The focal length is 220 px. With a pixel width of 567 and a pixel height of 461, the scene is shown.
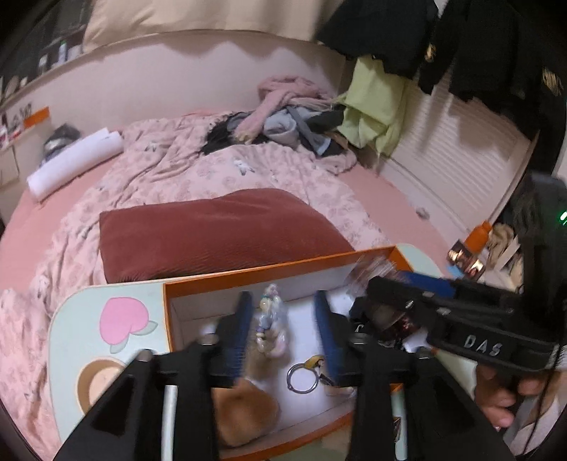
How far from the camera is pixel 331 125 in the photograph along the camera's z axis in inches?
33.30

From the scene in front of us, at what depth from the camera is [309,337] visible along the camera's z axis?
0.654 ft

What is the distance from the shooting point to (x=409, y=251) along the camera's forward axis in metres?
0.332

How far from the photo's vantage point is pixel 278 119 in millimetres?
794

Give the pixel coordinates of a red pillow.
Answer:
[220,227]

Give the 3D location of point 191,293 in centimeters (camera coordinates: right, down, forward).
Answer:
(-7.0, 4.5, 15.5)

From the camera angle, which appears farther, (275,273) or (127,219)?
(127,219)

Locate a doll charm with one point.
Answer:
(267, 319)

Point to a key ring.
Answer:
[301,377]

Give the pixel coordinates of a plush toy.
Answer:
(244, 407)

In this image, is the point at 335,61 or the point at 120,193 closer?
the point at 120,193

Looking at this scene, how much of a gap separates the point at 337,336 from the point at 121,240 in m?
0.285

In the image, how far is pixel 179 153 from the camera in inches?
26.73

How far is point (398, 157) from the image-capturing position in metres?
0.848

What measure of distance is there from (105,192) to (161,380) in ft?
2.177

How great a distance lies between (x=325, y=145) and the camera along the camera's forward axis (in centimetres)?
86.9

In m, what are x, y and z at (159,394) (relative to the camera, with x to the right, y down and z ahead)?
(-0.042, 0.054, 0.051)

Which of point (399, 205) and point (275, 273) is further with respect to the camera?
point (399, 205)

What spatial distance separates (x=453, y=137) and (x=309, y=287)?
828 millimetres

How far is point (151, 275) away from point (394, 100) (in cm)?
101.2

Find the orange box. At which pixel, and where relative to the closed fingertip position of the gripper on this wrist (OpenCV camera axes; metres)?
(262,271), offset (-0.015, -0.006, 0.041)

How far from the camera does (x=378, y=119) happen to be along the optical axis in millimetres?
796
